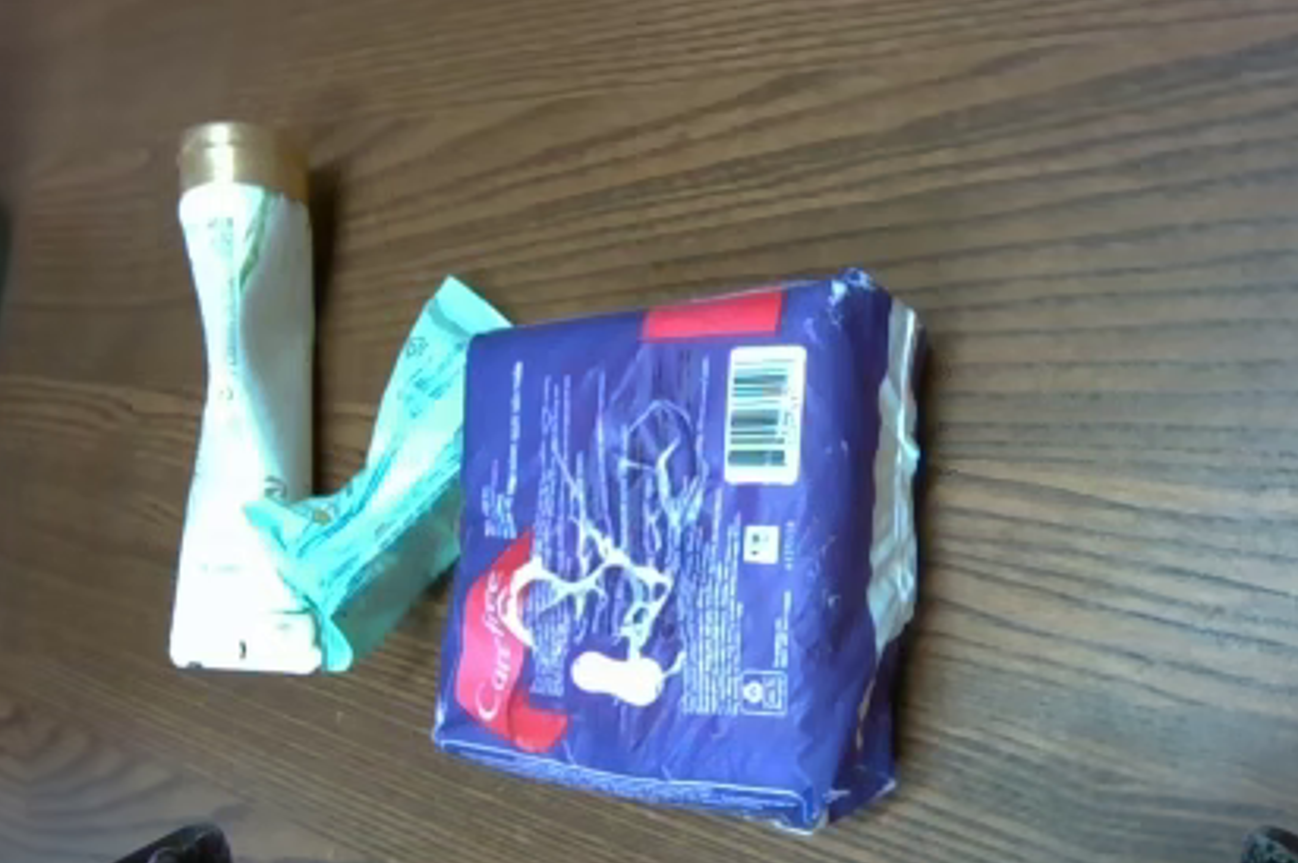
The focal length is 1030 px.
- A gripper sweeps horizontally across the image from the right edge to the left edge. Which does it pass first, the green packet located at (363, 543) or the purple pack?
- The purple pack
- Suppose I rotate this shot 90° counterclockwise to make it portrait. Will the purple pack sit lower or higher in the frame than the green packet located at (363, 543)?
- Higher
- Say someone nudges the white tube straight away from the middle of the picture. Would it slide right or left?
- Left
